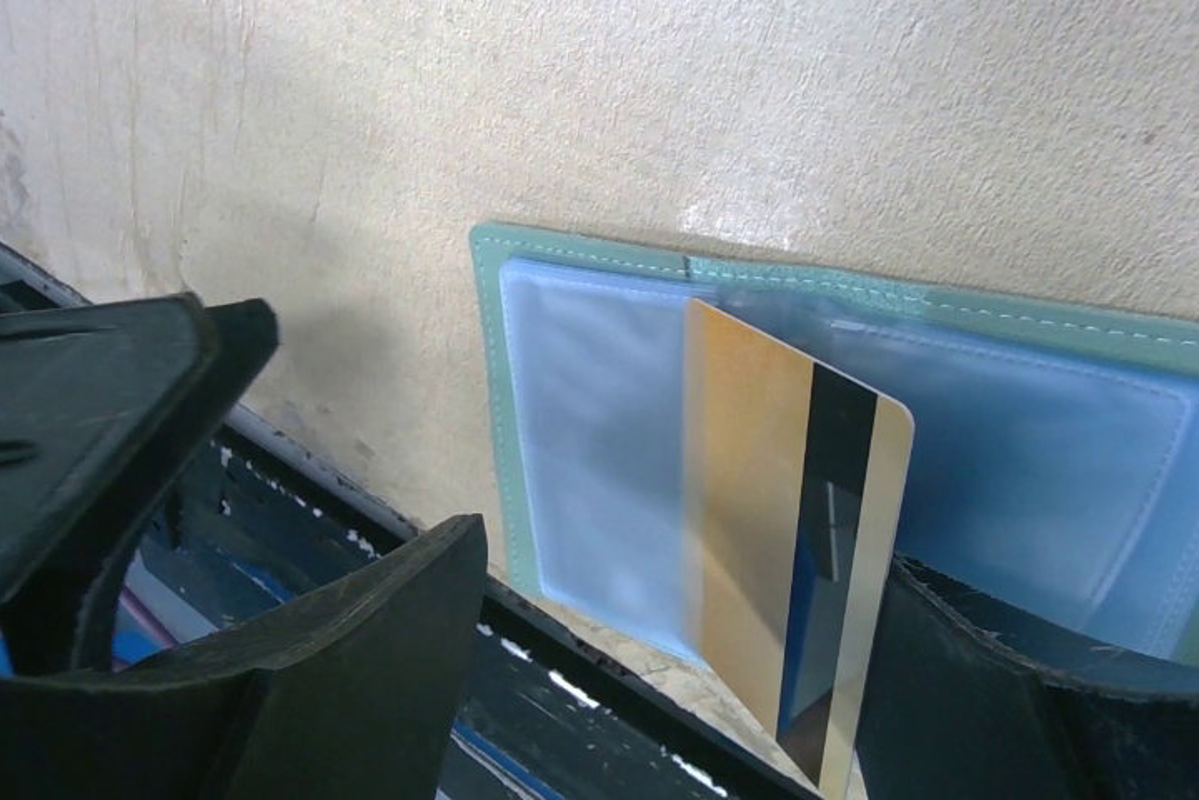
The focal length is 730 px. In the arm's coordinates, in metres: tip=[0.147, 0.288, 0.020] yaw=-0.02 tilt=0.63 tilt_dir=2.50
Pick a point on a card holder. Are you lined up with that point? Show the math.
Card holder: pixel (1131, 437)
Spot straight below the gripper: (682, 503)
Gap right in the picture ≈ 0.076 m
Gap up in the picture ≈ 0.035 m
Picture right, in the arm's axes = (cos(yaw), sin(yaw)) = (cos(-0.02), sin(-0.02)) = (1.000, -0.020)
Picture up, in the arm's axes = (-sin(yaw), cos(yaw)) = (0.020, 1.000)
Move = gap right · picture right + gap up · picture up = 0.076 · (1.000, -0.020) + 0.035 · (0.020, 1.000) = (0.077, 0.033) m
Goal = tip + move = (0.147, 0.288) + (0.077, 0.033) = (0.224, 0.321) m
Distance to move = √(0.077² + 0.033²) = 0.084 m
Lined up (within 0.02 m)? 0.084 ≥ 0.02, so no
